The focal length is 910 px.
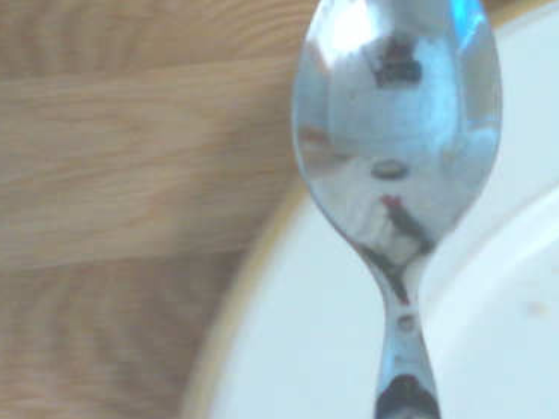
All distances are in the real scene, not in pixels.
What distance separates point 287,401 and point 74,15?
118 millimetres

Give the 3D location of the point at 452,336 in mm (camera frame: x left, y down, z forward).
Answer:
(-43, 32, 231)

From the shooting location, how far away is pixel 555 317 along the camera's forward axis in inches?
9.19

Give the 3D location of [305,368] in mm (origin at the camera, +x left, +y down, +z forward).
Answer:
(-6, 38, 217)

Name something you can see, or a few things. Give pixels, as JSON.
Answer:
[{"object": "spoon", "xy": [397, 101]}]

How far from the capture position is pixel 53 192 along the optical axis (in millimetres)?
239

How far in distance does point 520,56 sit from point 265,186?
0.229 ft

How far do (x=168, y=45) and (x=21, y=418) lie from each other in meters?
0.106

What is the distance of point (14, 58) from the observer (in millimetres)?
245

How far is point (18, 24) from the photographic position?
24.7cm

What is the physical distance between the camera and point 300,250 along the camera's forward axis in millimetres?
220

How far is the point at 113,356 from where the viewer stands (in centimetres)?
23.3

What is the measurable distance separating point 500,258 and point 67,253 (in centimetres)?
11.1

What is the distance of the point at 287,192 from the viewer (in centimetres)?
24.4

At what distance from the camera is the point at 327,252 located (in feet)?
0.724
